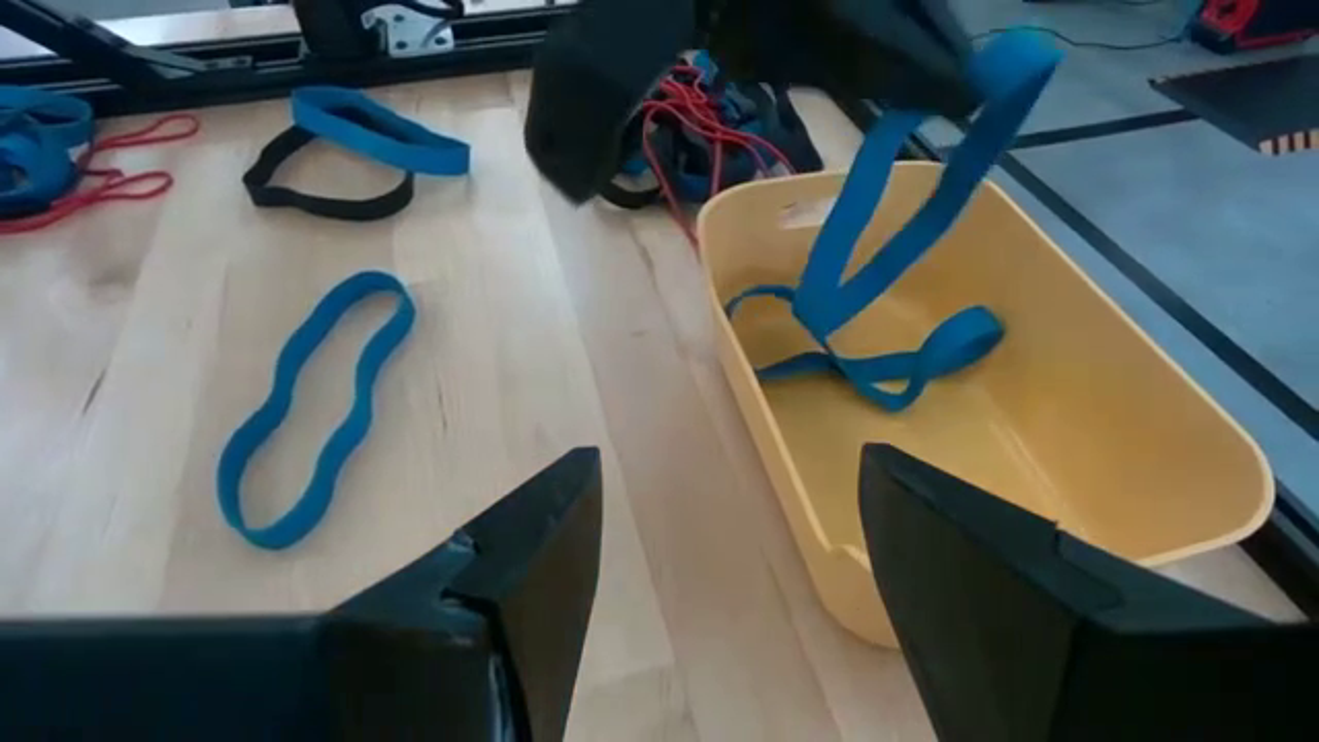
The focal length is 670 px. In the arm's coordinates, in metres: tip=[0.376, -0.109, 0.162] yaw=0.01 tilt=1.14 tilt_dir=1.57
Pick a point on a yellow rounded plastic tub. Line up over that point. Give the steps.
Yellow rounded plastic tub: pixel (1074, 423)
Going straight down, the gripper lands: below the picture
Gap right in the picture ≈ 0.167 m
Gap up in the picture ≈ 0.117 m
Picture right, in the arm's axes = (cos(yaw), sin(yaw)) = (cos(0.01), sin(0.01)) = (1.000, 0.010)
Picture up, in the arm's axes = (-sin(yaw), cos(yaw)) = (-0.010, 1.000)
Move = gap right * picture right + gap up * picture up = 0.167 * (1.000, 0.010) + 0.117 * (-0.010, 1.000) = (0.166, 0.119) m
Goal = tip + move = (0.376, -0.109) + (0.166, 0.119) = (0.542, 0.010) m
Distance to move = sqrt(0.166^2 + 0.119^2) = 0.204 m
Lined up before moving (within 0.02 m)? 0.204 >= 0.02, so no
